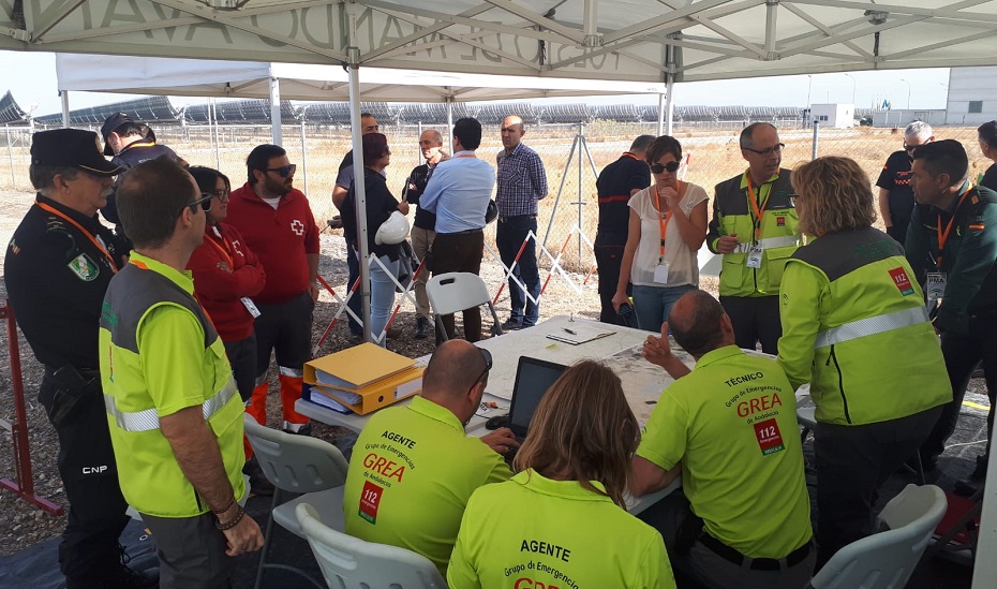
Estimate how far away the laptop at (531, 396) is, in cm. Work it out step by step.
Endpoints: (564, 365), (519, 440)
Actual span ≈ 29.6 cm
Apparent span = √((564 − 519)² + (440 − 365)²) = 87 px
Focal length ≈ 720 px
Depth = focal length × actual span / apparent span = 720 × 29.6 / 87 = 245.0 cm
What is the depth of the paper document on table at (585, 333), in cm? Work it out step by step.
Endpoints: (545, 336), (616, 332)
Actual span ≈ 35.3 cm
Apparent span = √((616 − 545)² + (336 − 332)²) = 71 px
Depth = focal length × actual span / apparent span = 720 × 35.3 / 71 = 358.0 cm
